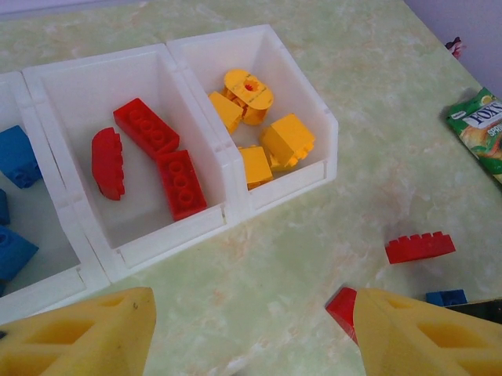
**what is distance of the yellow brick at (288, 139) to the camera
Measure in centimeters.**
Its depth is about 30.7cm.

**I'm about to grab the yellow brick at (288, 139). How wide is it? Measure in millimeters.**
About 48mm across.

